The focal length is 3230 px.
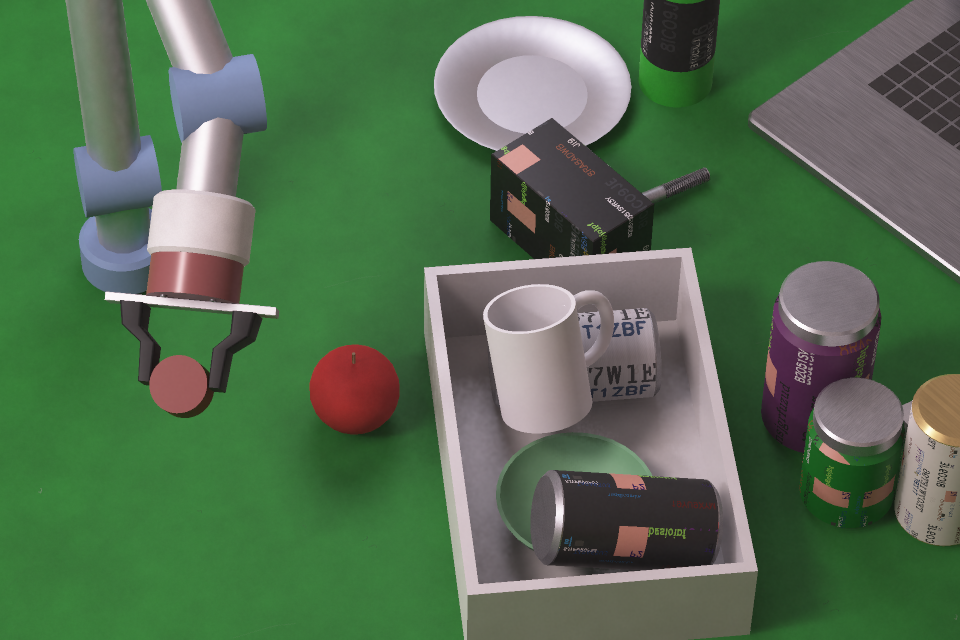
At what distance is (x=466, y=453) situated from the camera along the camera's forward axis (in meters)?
2.365

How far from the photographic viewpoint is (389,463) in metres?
2.362

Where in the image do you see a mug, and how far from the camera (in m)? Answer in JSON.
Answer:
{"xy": [543, 355], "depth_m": 2.263}

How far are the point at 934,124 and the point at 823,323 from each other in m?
0.363

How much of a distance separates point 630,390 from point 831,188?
289 millimetres

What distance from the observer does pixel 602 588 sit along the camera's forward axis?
220.5cm

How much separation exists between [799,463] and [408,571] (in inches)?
11.91

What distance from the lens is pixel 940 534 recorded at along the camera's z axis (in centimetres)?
230.3

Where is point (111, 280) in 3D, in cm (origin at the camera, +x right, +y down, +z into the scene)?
(-28.0, -3.0, 245.0)

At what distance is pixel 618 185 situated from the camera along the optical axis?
2.443 m

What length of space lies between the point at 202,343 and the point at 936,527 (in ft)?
1.861

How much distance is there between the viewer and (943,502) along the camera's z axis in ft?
7.465

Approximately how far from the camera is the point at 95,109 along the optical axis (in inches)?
92.76

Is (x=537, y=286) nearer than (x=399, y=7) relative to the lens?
Yes

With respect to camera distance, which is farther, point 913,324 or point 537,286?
point 913,324

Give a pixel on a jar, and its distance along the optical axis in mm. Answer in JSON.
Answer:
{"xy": [817, 343], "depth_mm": 2277}

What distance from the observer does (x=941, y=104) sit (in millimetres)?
2594

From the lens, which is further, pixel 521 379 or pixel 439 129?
pixel 439 129

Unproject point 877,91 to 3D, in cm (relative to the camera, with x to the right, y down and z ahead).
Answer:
(32.1, -18.4, 260.2)
